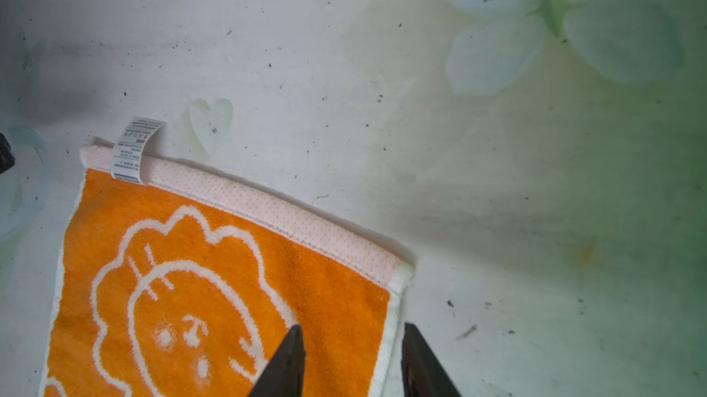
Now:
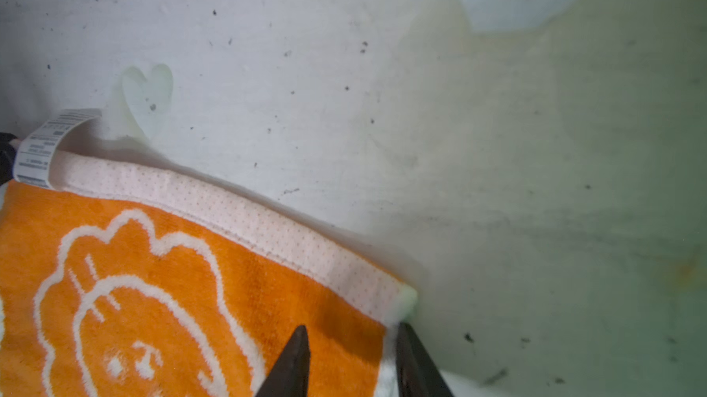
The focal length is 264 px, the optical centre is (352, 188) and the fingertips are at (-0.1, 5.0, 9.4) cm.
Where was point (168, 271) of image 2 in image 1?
[219, 256]
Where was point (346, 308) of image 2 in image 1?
[361, 281]
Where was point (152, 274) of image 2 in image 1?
[205, 259]
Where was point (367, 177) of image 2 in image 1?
[379, 188]
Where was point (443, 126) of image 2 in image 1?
[433, 154]
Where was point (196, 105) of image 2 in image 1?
[250, 130]
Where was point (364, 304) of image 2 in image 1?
[375, 276]
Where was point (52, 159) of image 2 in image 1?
[141, 162]
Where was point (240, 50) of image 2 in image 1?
[288, 93]
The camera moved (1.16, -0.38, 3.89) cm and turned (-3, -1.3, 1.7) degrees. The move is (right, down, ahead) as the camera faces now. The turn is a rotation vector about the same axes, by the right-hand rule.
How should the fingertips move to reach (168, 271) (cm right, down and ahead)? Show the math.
In image 1: (219, 256)
Lens distortion: small
Without the rotation = (219, 256) rotated by (3, 1.3, -1.7) degrees = (230, 245)
Shift in x = 230 - 168 = 62 px
Pixels from centre = 230 - 352 = -122 px
Depth = (focal length * move right - pixels from centre * move ahead) / shift = (264 * 1.16 - (-122) * 3.89) / 62 = (306.24 - (-474.58)) / 62 = 780.82 / 62 = 12.6 cm
Right of the camera ~ -8.8 cm
Down from the camera ~ 3.7 cm
Offset = (right, down, depth) - fingertips = (-8.8, 3.7, 12.6) - (-0.1, 5.0, 9.4) = (-8.7, -1.3, 3.2) cm
Is that point where the fingertips would close? no
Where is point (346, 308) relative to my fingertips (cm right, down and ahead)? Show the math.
In image 1: (361, 281)
Lens distortion: small
Without the rotation = (361, 281) rotated by (3, 1.3, -1.7) degrees = (369, 265)
Shift in y = 265 - 308 = -43 px
Pixels from centre = 265 - 188 = 77 px
Depth = (focal length * move down - pixels from centre * move ahead) / shift = (264 * (-0.38) - 77 * 3.89) / (-43) = (-100.32 - 299.53) / (-43) = -399.85 / (-43) = 9.3 cm
Right of the camera ~ -0.2 cm
Down from the camera ~ 3.9 cm
Offset = (right, down, depth) - fingertips = (-0.2, 3.9, 9.3) - (-0.1, 5.0, 9.4) = (-0.1, -1.1, -0.1) cm
Is that point where the fingertips would close? maybe
